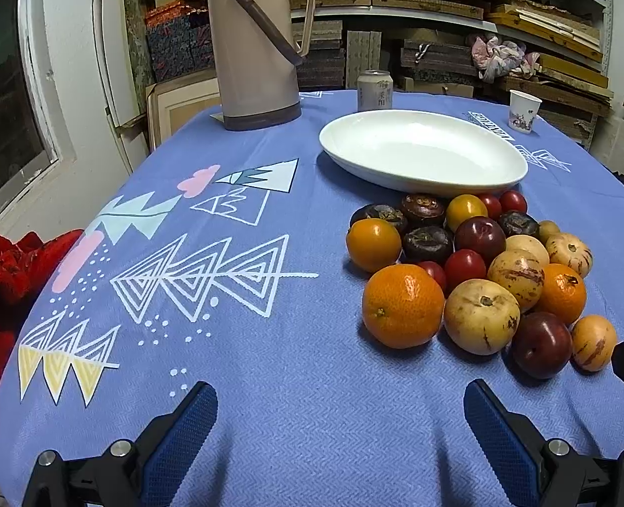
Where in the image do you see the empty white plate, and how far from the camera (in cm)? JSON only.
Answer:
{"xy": [420, 149], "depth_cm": 38.1}

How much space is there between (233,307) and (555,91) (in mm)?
1733

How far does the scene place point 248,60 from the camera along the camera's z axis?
456mm

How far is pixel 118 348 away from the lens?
18.9cm

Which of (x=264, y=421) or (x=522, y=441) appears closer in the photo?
(x=522, y=441)

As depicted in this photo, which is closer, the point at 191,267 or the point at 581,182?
the point at 191,267

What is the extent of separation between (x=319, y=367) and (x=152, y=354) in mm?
117

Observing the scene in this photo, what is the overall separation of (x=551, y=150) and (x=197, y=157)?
0.634 m

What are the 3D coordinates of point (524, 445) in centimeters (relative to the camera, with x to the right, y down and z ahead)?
(5.7, 5.0, 5.5)

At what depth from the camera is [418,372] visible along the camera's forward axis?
156 millimetres

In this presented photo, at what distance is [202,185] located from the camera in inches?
14.63

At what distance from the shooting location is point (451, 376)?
0.495 ft

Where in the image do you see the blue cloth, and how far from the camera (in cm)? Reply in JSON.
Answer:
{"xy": [251, 356], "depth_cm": 17.7}

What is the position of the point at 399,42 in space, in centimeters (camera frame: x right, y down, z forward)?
(39.3, -107.2, 122.2)

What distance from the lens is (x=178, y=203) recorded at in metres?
0.343

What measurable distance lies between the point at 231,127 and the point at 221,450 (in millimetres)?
558

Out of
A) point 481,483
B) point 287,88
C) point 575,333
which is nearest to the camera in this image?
point 481,483

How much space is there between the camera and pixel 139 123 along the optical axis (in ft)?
4.577

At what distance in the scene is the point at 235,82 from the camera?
19.15 inches
